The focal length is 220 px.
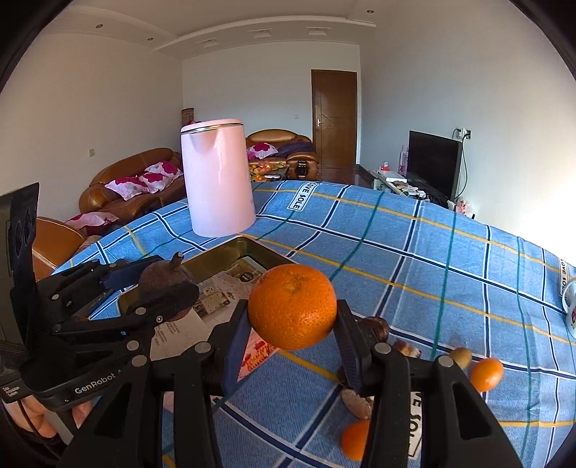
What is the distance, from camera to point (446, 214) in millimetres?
332

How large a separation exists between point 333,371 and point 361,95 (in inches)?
180.70

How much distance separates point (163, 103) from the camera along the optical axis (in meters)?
2.819

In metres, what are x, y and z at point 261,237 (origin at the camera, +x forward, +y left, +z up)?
(0.394, 0.052, 0.019)

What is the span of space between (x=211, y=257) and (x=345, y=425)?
252mm

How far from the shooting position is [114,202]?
166.8 cm

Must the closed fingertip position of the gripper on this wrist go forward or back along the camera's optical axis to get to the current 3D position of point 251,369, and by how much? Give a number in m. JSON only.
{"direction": "forward", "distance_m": 0.051}

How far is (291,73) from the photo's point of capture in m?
3.175

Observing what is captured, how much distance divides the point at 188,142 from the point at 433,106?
212.4 centimetres

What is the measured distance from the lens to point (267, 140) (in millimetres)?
3427

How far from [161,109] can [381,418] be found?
14.291 ft

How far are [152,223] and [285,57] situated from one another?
14.261ft

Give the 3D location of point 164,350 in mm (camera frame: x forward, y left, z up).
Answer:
(193, 137, -111)

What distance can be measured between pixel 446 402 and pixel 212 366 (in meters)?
0.078

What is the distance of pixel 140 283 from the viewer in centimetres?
13.5

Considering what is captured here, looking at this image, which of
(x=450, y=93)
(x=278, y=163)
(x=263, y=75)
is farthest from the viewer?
(x=263, y=75)

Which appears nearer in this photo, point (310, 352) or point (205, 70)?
point (310, 352)

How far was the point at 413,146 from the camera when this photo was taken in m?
1.647

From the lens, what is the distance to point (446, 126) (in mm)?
1291

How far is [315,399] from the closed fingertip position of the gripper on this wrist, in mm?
98

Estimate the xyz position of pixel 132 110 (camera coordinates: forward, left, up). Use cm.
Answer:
(216.6, 234.8, 204.6)

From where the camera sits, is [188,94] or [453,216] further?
[188,94]

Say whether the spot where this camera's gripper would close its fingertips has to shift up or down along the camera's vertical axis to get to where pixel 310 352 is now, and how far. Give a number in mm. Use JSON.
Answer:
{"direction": "down", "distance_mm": 66}

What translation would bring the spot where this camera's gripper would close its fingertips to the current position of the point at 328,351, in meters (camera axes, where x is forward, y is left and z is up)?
(0.070, -0.036, -0.065)

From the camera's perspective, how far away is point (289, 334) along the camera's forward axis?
97 mm

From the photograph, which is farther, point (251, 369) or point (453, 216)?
point (453, 216)

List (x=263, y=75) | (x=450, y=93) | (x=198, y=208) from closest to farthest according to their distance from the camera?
1. (x=198, y=208)
2. (x=450, y=93)
3. (x=263, y=75)
